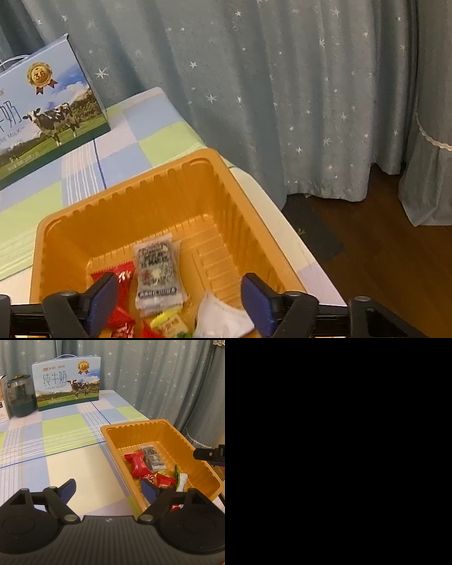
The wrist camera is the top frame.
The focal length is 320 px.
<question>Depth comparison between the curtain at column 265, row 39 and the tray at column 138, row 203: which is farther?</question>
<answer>the curtain</answer>
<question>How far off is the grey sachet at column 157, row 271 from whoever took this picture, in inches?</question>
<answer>~11.5 in</answer>
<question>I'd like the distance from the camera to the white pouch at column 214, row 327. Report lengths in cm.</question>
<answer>~23.1 cm</answer>
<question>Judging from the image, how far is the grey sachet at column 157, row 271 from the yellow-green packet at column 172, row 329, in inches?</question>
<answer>~2.5 in</answer>
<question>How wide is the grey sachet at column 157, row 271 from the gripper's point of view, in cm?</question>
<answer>~4.0 cm</answer>
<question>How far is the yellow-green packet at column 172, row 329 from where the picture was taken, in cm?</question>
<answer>~24.8 cm</answer>
